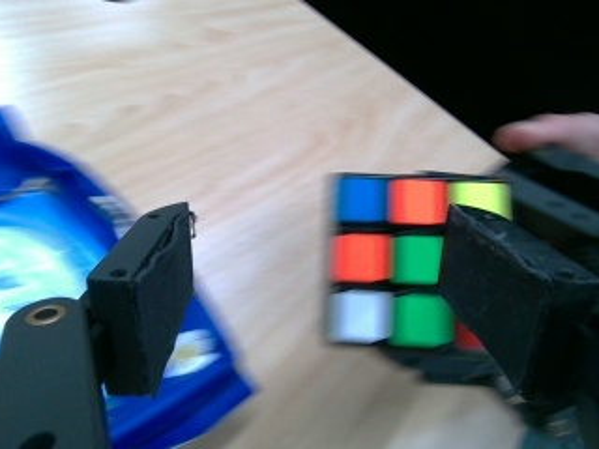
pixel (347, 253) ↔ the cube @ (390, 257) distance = 16 millimeters
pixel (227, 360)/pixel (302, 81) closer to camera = pixel (227, 360)
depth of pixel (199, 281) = 241 millimeters
